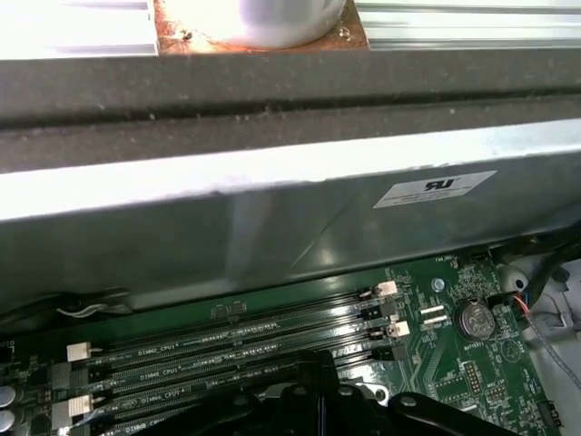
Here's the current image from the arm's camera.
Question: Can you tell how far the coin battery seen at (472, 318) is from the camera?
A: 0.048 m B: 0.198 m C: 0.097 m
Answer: B

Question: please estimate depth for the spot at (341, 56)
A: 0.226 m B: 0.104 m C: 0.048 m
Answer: C

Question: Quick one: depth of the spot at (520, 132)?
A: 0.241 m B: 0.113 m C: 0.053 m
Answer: C

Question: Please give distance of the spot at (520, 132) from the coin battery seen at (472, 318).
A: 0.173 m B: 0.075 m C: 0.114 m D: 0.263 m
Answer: A

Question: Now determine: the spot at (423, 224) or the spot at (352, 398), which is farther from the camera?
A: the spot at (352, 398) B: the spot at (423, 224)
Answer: B

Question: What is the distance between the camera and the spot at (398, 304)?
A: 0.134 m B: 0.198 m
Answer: B

